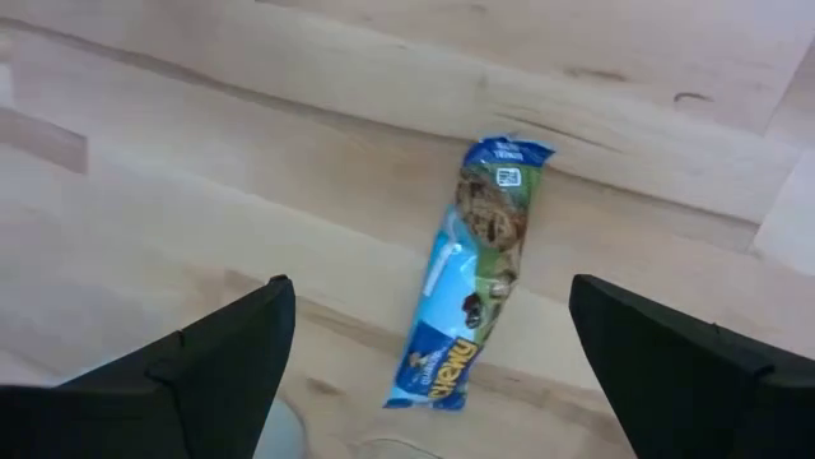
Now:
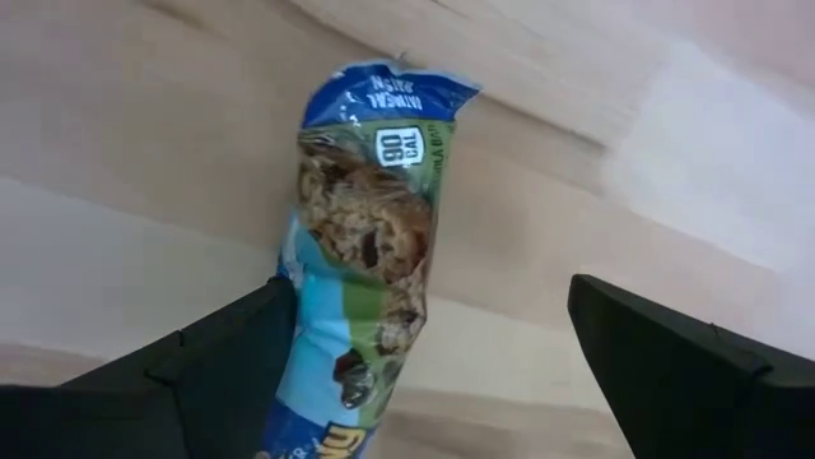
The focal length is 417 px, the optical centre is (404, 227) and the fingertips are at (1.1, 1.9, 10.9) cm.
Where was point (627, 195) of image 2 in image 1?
[781, 258]
